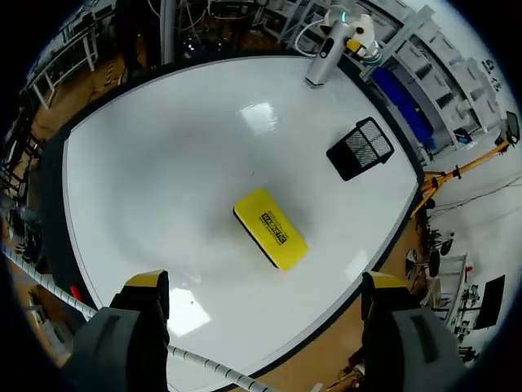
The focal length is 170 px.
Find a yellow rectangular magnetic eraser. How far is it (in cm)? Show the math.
Location: (263, 220)
Endpoints: (246, 196), (295, 262)
Size in pixels = √((295 − 246)² + (262 − 196)²) = 82 px
True size ≈ 10.8 cm
Depth = focal length × true size ÷ size in pixels = 170 × 10.8 ÷ 82 = 22.4 cm
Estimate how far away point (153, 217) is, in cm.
20.1
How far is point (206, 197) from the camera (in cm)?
23.1
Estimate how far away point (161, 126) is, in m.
0.236
